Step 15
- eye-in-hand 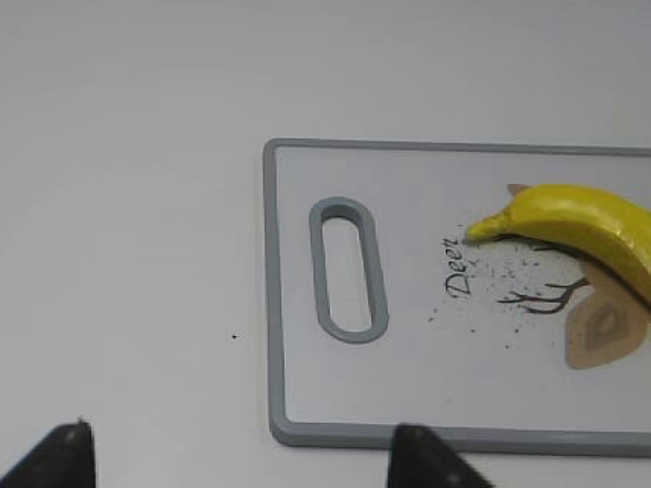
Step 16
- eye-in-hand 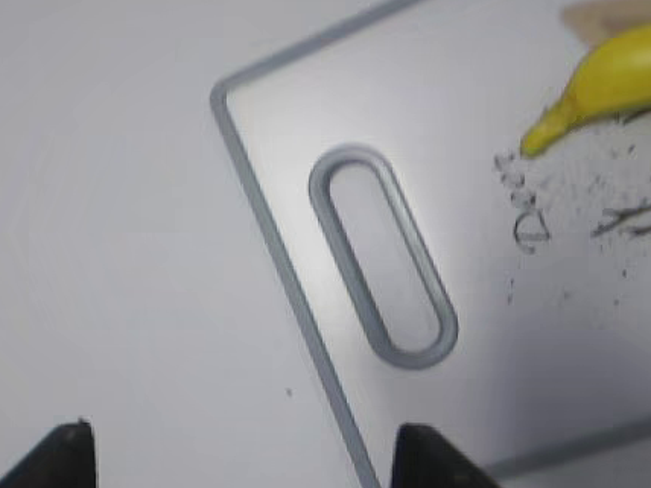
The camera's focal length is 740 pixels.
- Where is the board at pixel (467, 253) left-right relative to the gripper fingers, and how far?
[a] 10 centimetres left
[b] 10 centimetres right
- [b]
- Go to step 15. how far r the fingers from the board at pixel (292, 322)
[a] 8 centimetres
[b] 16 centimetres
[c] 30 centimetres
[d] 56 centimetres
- [c]
